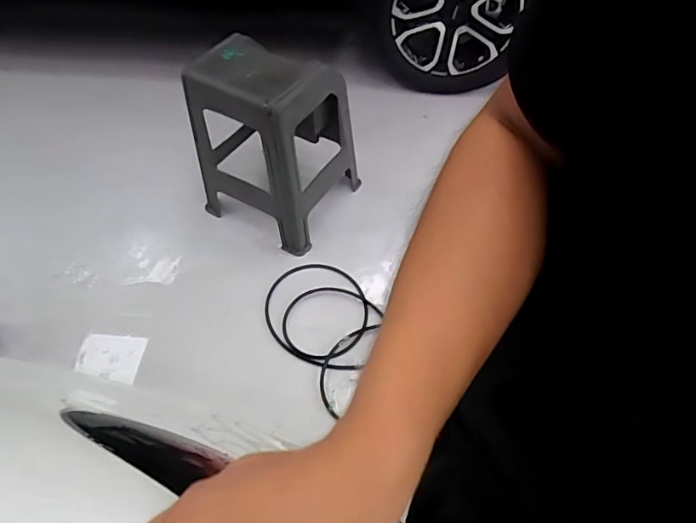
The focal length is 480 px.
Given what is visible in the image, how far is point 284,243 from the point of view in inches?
70.51

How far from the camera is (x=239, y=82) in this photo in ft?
4.57

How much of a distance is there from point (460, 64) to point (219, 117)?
1.41 metres

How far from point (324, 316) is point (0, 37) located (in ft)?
6.79

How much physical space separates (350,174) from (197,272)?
0.76 m

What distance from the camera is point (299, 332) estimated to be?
1612 mm

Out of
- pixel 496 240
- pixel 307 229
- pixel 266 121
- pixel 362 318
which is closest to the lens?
pixel 496 240

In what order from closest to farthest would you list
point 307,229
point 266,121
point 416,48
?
1. point 266,121
2. point 307,229
3. point 416,48

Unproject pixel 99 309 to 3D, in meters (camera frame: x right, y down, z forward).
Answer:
(-0.886, 0.171, 1.706)

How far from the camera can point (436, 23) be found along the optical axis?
2.24 meters

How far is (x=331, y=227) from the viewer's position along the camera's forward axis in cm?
192.4

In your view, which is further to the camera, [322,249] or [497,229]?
[322,249]

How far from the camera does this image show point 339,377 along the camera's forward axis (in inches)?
59.68

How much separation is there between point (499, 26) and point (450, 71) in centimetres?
29.5

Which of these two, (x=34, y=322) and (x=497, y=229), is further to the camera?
(x=34, y=322)

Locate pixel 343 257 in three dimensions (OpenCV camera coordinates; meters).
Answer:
(-0.018, -0.015, 1.855)

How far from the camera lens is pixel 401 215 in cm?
211.7

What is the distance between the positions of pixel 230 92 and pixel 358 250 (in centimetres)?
77.2

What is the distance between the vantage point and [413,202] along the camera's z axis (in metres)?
2.21

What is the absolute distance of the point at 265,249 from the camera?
5.937 ft

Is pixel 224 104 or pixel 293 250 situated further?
pixel 293 250

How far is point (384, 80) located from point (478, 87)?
0.53m

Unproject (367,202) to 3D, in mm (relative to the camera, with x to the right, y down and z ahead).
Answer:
(83, -256, 2077)
